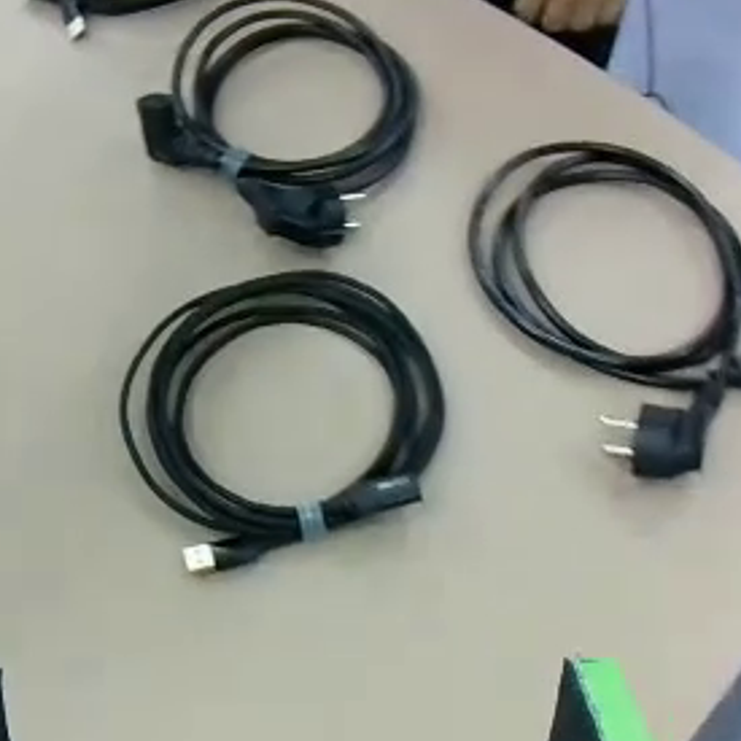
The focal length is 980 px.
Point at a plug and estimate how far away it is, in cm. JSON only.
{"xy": [300, 214], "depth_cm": 50.2}
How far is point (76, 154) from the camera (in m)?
0.57
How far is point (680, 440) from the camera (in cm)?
43.8
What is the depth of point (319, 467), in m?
0.48
